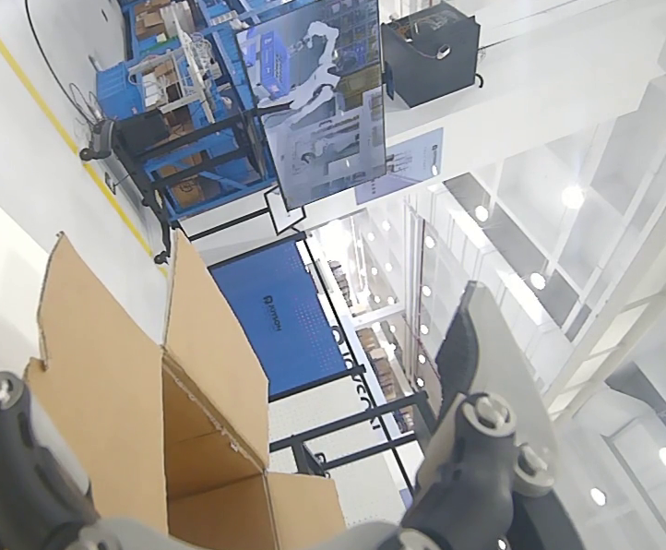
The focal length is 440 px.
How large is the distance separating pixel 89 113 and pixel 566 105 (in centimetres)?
394.1

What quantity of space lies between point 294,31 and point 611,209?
12.520 ft

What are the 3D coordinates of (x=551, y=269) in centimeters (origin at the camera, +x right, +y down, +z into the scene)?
(250.1, -6.2, 558.9)

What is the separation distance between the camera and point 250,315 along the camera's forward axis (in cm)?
388.0

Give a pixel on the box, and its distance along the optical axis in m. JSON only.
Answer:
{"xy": [201, 419], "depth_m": 0.378}

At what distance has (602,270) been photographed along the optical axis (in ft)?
16.92

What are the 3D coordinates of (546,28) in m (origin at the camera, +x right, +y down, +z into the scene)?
(1.771, -2.052, 3.906)

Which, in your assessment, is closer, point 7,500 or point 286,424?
point 7,500

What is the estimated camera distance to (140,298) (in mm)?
2454

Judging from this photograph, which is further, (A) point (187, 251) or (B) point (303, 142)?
(B) point (303, 142)

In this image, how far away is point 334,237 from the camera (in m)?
5.46

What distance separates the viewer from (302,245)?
429.3cm

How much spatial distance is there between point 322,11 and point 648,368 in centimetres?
517.1

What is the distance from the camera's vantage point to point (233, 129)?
2.86m

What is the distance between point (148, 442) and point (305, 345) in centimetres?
349.5

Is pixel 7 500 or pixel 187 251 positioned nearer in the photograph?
pixel 7 500

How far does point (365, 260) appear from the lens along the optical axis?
5.82 m

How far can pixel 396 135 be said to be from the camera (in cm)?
373.2
